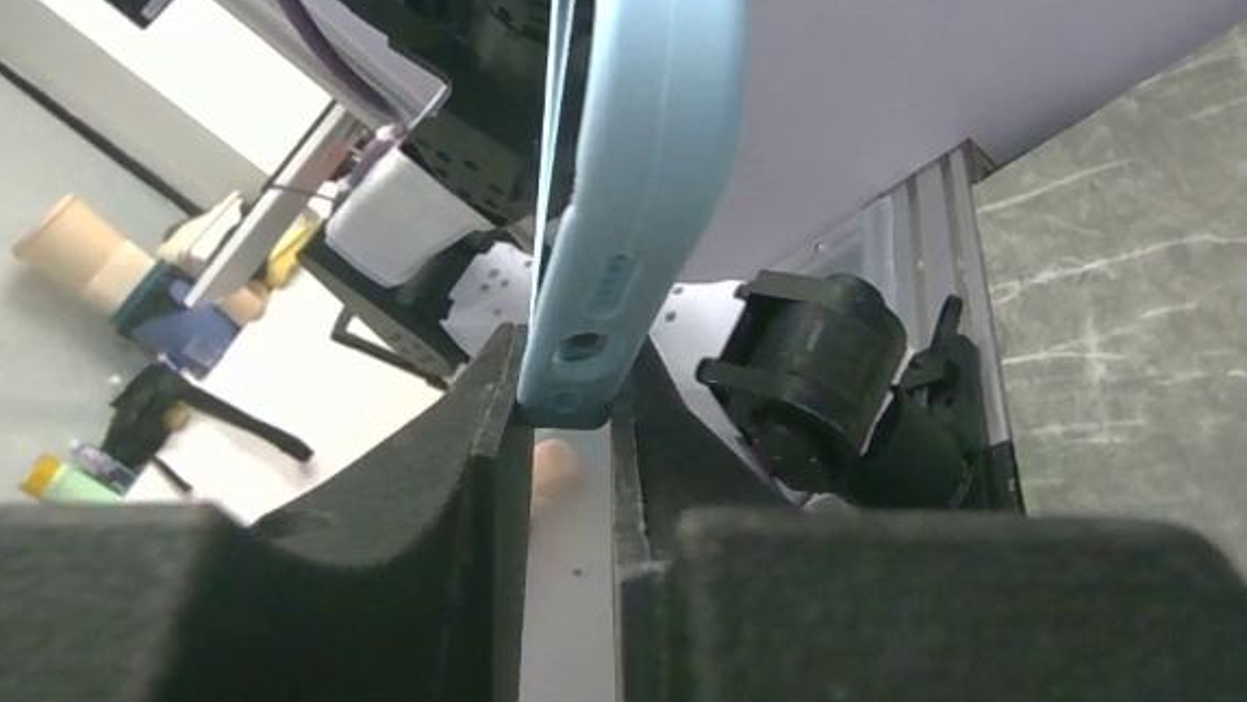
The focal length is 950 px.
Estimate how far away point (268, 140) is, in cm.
319.2
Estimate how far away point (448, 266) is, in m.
0.561
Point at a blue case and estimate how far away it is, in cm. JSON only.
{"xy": [661, 101], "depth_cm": 7.1}
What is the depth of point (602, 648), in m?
0.620
